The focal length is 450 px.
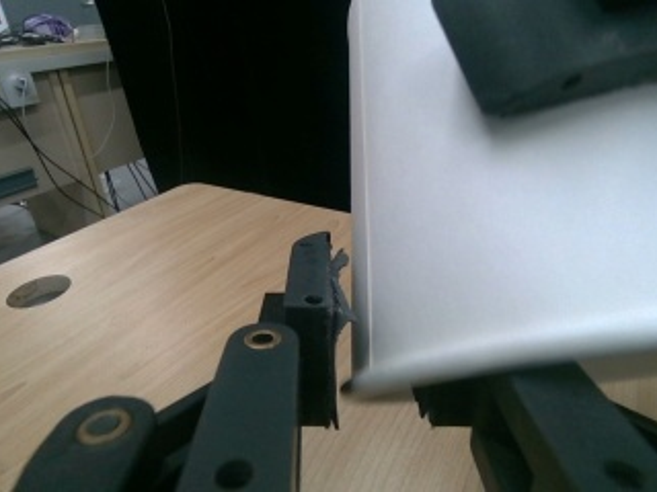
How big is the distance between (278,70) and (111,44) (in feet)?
1.75

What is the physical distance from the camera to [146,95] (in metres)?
1.37

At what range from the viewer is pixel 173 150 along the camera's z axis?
144.7 cm

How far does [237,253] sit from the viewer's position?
41.4cm

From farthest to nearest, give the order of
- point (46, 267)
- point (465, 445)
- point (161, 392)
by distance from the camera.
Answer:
point (46, 267) > point (161, 392) > point (465, 445)

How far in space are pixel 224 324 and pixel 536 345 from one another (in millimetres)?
281

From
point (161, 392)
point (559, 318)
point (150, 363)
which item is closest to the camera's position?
point (559, 318)

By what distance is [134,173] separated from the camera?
1.76 m

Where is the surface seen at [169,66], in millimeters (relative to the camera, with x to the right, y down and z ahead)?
(-474, -535, 1311)

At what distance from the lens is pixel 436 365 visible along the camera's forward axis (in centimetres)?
7.0

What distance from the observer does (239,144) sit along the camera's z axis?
4.568 feet

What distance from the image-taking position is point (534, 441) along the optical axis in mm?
56

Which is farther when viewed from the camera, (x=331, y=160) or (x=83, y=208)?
(x=83, y=208)

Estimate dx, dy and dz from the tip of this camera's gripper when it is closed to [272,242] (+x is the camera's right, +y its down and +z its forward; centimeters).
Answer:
(-6.2, -1.0, 31.6)

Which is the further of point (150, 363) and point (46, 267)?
point (46, 267)

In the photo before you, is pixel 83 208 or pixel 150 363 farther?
pixel 83 208

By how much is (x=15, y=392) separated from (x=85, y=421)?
0.904ft

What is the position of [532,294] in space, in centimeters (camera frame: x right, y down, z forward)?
(3.0, 0.7, 6.6)

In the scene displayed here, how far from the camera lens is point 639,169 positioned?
0.08 m

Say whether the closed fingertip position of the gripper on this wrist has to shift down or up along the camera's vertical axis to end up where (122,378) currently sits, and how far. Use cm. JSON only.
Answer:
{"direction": "down", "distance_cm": 7.7}

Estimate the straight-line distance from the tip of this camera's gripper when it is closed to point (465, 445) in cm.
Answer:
15.8

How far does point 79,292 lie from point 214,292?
11.9 centimetres

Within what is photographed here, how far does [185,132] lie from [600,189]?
1467mm

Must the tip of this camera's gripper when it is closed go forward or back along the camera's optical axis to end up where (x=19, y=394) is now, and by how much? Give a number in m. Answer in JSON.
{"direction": "forward", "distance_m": 0.158}

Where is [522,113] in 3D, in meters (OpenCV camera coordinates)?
(0.040, -0.028, 0.093)

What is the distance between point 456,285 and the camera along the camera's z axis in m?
0.08
